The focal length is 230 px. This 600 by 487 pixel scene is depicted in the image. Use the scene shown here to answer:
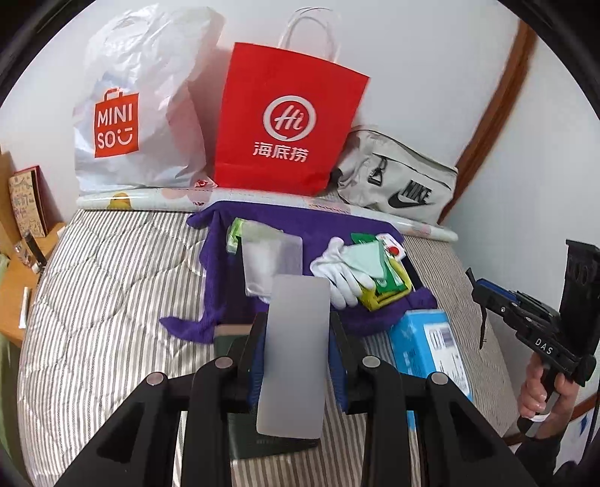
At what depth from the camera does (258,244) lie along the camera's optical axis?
0.950ft

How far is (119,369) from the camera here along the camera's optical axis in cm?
17.4

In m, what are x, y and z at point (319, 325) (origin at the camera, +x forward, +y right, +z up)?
(0.108, 0.011, -0.032)

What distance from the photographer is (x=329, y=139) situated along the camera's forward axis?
37.1 cm

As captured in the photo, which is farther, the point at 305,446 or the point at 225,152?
the point at 225,152

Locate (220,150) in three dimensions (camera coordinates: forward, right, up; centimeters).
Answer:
(35.4, -13.3, 19.2)

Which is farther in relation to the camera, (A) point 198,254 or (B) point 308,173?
(B) point 308,173

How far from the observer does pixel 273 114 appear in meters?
0.316

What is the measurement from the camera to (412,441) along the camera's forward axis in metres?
0.197

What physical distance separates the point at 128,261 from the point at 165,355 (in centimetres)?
14.6

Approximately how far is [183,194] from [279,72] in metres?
0.242

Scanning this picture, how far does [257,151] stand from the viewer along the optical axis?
1.204 feet

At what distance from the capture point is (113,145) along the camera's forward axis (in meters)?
0.223

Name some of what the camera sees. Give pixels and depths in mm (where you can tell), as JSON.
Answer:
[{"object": "paper roll", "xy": [149, 197], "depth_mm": 302}, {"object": "flat grey card", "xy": [294, 356], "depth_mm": 100}, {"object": "clear mesh pouch", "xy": [271, 262]}, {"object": "Nike bag", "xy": [398, 187], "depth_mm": 440}, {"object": "purple cloth", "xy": [330, 229], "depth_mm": 393}, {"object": "red paper bag", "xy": [284, 124], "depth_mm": 334}]

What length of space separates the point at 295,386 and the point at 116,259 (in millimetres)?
305

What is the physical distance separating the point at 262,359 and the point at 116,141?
348 mm

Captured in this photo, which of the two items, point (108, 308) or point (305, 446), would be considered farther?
point (108, 308)

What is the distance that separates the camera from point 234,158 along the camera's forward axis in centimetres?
37.2
